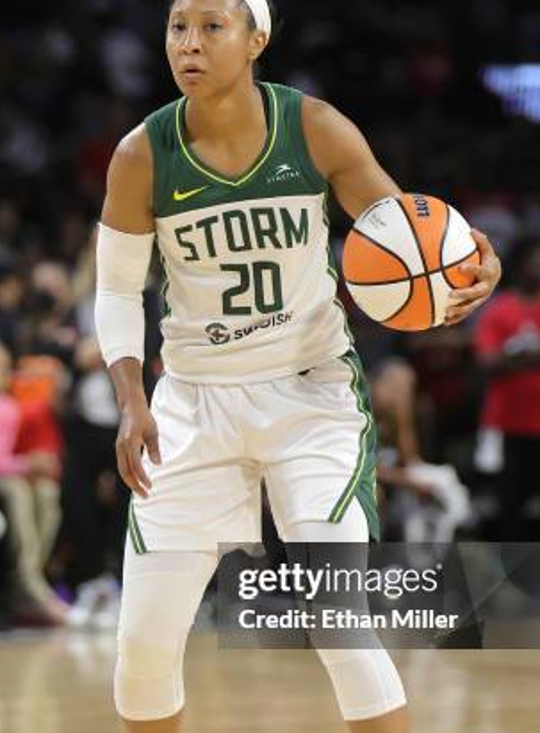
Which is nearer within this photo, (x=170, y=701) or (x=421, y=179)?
(x=170, y=701)

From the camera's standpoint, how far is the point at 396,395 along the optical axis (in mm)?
28423

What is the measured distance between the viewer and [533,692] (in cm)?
1960

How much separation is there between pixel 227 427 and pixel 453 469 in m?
19.9

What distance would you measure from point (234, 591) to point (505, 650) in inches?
537

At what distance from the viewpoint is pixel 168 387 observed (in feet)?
36.2

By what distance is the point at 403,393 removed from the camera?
2844 cm

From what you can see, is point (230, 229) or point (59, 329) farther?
point (59, 329)

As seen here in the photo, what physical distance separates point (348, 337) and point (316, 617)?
0.84 metres

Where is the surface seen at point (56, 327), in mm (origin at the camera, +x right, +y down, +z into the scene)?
(-1298, -238, 29017)

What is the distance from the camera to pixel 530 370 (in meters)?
27.6

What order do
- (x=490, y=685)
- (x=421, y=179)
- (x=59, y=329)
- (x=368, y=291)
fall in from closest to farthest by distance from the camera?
(x=368, y=291) < (x=490, y=685) < (x=59, y=329) < (x=421, y=179)

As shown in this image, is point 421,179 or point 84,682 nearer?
point 84,682

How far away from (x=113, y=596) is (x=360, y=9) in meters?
13.8

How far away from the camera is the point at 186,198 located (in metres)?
10.7

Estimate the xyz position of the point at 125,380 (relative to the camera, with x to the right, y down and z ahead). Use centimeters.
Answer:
(-33, 3, 1095)

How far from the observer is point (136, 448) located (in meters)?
10.7

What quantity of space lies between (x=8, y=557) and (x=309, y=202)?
17952 millimetres

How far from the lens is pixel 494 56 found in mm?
40250

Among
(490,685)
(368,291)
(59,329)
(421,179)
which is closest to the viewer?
(368,291)

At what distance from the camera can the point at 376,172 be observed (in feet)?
35.3

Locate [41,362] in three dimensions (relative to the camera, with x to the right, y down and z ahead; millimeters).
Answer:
(-1377, -22, 28859)

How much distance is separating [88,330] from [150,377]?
6.73 m
